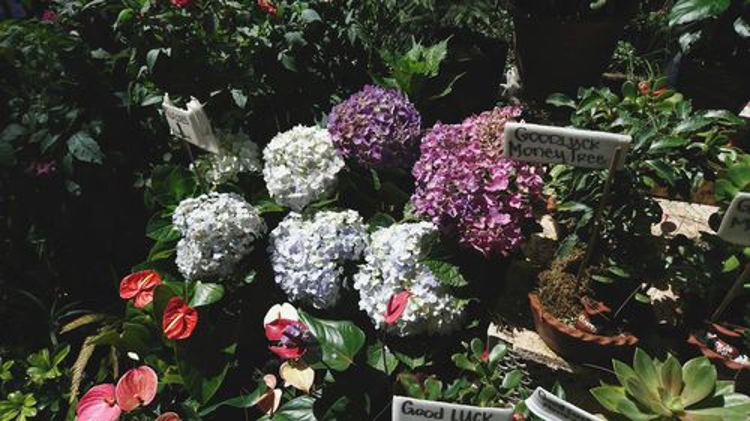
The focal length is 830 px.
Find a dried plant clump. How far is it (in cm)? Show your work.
Position in the image: (561, 286)
Edge pixels: (558, 318), (570, 252)
Apparent size = √((570 − 558)² + (318 − 252)²) = 67 px
True size ≈ 9.5 cm
Distance from the camera = focal length × true size / apparent size = 830 × 9.5 / 67 = 117.7 cm
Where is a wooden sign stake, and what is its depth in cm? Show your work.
Position in the image: (599, 217)
Edge pixels: (578, 291), (620, 147)
Apparent size = √((620 − 578)² + (291 − 147)²) = 150 px
True size ≈ 20.0 cm
Distance from the camera = focal length × true size / apparent size = 830 × 20.0 / 150 = 110.7 cm
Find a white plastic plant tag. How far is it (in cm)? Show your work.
Position in the image: (563, 146)
Edge pixels: (504, 141), (626, 152)
Apparent size = √((626 − 504)² + (152 − 141)²) = 122 px
True size ≈ 15.7 cm
Distance from the camera = focal length × true size / apparent size = 830 × 15.7 / 122 = 106.8 cm
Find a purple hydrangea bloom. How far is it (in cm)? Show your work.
Position in the image: (476, 183)
Edge pixels: (452, 125), (506, 253)
Apparent size = √((506 − 452)² + (253 − 125)²) = 139 px
True size ≈ 19.8 cm
Distance from the camera = focal length × true size / apparent size = 830 × 19.8 / 139 = 118.2 cm
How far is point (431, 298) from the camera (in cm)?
120.0
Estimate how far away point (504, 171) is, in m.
1.17
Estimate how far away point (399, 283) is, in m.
1.22
